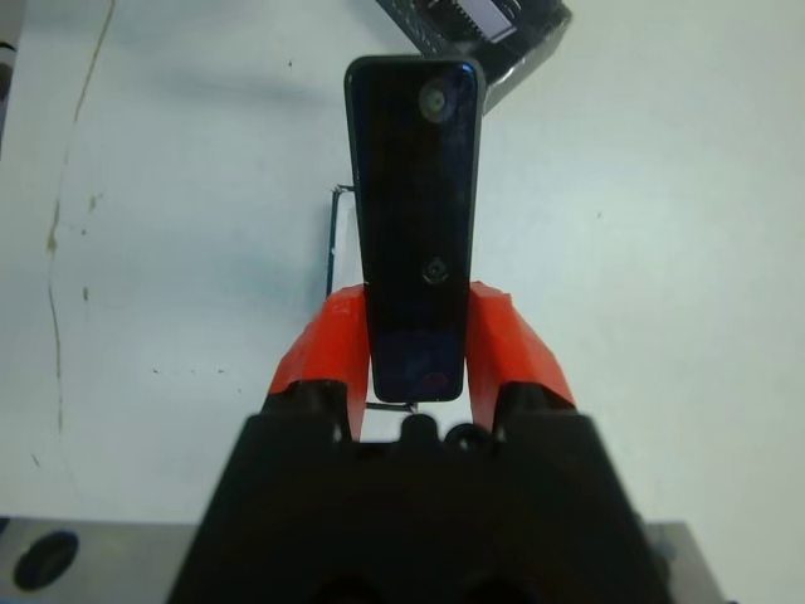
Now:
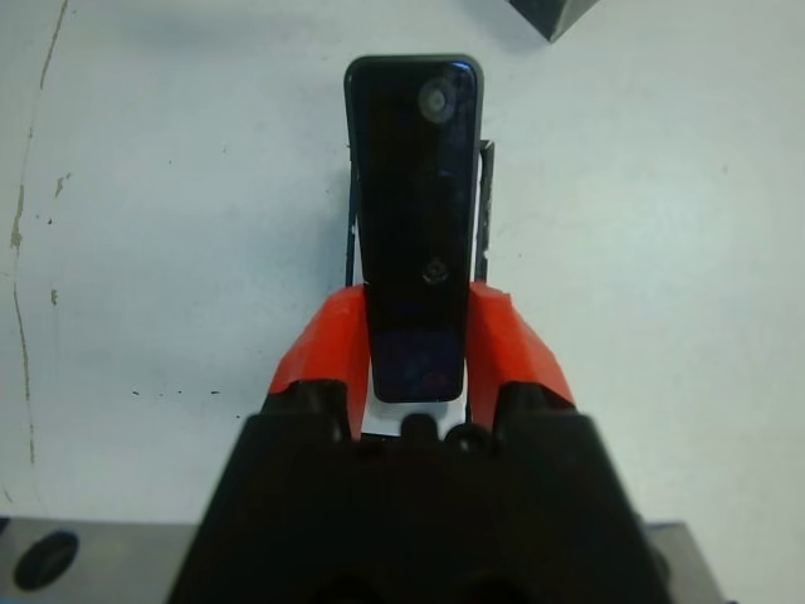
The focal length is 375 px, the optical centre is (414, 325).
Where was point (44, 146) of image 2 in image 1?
[79, 170]
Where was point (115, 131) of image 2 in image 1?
[142, 162]
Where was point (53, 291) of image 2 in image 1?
[85, 289]
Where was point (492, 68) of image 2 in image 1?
hidden
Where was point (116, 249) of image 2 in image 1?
[141, 257]
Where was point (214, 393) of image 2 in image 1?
[221, 372]
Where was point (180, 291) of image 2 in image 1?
[194, 292]
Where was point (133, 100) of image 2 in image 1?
[158, 138]
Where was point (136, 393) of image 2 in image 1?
[155, 371]
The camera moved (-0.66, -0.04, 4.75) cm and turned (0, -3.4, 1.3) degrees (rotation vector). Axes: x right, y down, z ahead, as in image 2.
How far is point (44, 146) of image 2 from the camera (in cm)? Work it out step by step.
Same point in image 1: (79, 170)
Lens distortion: too large to triangulate
Estimated depth ≈ 15.9 cm
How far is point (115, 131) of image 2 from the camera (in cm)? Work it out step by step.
Same point in image 1: (142, 162)
Lens distortion: small
With the camera's turn undone = (142, 162) rotated by (0, 3.4, -1.3) degrees = (171, 174)
Parallax in x = 171 - 115 = 56 px
Pixels from centre = 171 - 414 = -243 px
Depth = (focal length * move right - pixels from centre * move ahead) / parallax = (375 * (-0.66) - (-243) * 4.75) / 56 = (-247.5 - (-1154.25)) / 56 = 906.75 / 56 = 16.2 cm
